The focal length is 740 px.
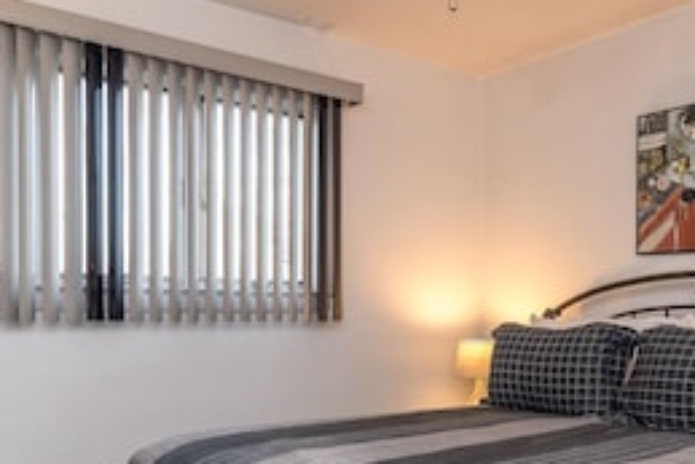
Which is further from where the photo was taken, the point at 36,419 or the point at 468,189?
the point at 468,189

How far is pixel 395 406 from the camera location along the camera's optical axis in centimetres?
396

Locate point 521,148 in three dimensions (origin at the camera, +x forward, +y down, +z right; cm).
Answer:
(419, -45, 101)

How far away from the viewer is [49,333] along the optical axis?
3062 millimetres

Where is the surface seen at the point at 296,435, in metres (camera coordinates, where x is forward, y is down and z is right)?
(2.38, 0.68, -0.16)

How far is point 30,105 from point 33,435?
1.30m

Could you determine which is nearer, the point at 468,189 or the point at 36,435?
the point at 36,435

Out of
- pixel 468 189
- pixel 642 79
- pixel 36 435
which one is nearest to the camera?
pixel 36 435

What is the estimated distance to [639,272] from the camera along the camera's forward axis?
3.44 metres

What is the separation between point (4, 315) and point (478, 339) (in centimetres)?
235

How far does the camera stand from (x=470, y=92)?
4.47m

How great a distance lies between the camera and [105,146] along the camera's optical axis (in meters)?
3.22

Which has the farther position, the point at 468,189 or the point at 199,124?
the point at 468,189

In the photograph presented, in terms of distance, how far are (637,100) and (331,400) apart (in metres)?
2.12

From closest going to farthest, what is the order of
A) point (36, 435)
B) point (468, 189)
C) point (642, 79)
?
point (36, 435) < point (642, 79) < point (468, 189)

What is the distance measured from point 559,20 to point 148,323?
7.82ft

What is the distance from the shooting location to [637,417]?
2585mm

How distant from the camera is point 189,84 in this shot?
3437mm

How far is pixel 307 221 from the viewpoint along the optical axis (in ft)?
12.2

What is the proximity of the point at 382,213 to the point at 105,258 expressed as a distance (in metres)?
1.48

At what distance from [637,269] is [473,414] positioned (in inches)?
47.3

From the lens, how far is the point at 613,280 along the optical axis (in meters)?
3.57

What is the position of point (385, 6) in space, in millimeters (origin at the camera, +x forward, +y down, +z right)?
(3553, -1017, 196)
